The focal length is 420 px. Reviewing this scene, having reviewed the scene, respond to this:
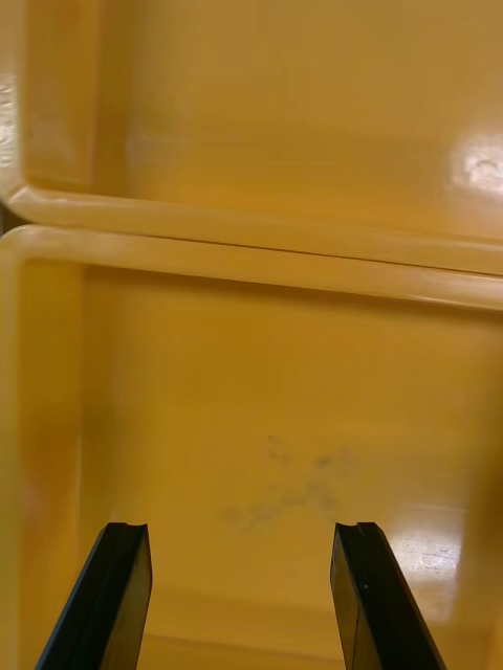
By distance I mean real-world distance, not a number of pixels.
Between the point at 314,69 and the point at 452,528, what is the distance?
11.81 inches

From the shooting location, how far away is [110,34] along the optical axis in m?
0.225

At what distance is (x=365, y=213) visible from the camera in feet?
0.786

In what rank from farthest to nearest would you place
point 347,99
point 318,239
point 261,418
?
point 261,418, point 347,99, point 318,239

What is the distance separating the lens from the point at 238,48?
0.225m

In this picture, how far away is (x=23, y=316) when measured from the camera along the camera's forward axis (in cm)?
19.4

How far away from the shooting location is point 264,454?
271 millimetres

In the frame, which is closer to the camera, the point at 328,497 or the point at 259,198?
the point at 259,198

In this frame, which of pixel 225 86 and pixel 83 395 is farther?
pixel 83 395

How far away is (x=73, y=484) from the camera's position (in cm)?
27.7

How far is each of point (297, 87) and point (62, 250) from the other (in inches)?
6.10

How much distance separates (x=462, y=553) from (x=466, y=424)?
95 mm

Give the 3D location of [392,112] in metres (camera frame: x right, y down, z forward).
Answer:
(0.083, -0.124, 0.228)

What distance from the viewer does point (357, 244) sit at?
0.181 m

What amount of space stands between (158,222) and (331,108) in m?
0.124

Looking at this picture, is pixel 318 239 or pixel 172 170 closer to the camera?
pixel 318 239

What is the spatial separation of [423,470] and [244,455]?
0.118 m

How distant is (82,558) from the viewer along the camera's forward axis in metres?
0.293

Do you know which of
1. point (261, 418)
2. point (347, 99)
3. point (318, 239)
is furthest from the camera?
point (261, 418)

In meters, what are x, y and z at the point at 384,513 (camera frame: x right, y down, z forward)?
(0.095, 0.121, 0.277)

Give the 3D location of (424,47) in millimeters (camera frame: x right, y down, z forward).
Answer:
(99, -156, 221)

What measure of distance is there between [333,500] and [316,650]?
0.405 feet

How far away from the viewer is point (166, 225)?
18.3 cm
